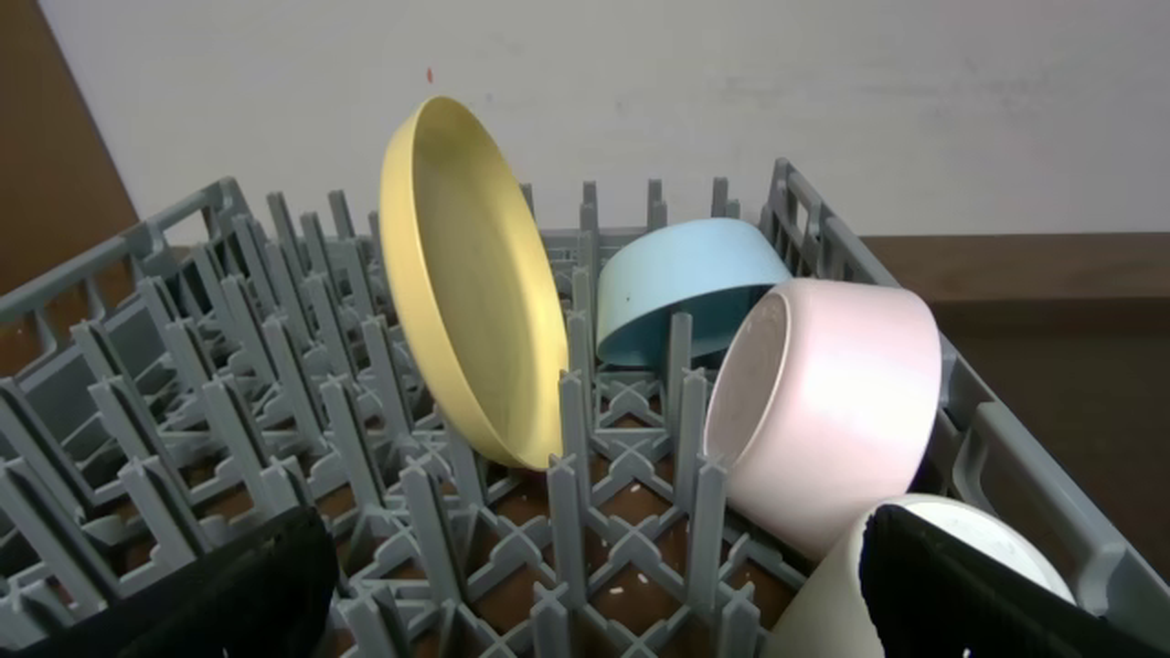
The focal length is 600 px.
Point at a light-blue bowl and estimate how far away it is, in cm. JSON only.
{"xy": [697, 267], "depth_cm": 29.9}
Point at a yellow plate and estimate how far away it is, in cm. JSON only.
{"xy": [472, 289], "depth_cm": 31.7}
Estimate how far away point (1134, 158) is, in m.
0.54
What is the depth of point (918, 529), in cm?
8.4
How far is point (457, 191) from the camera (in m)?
0.32
